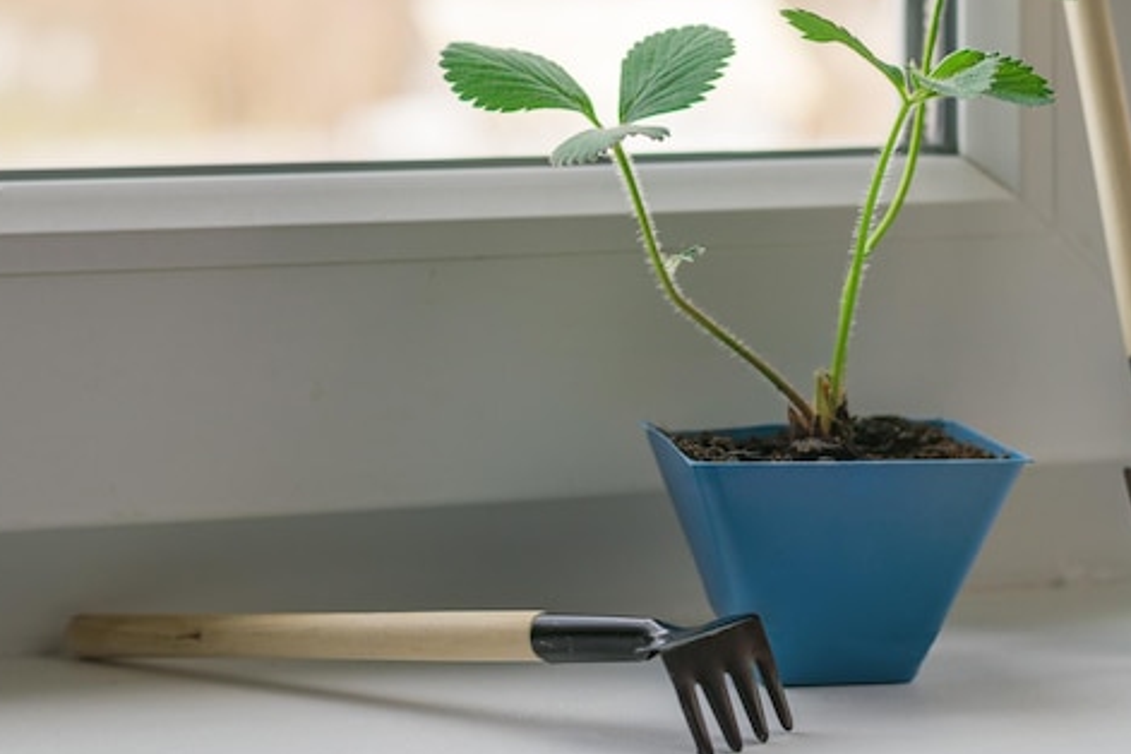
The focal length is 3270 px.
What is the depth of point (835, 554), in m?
0.76
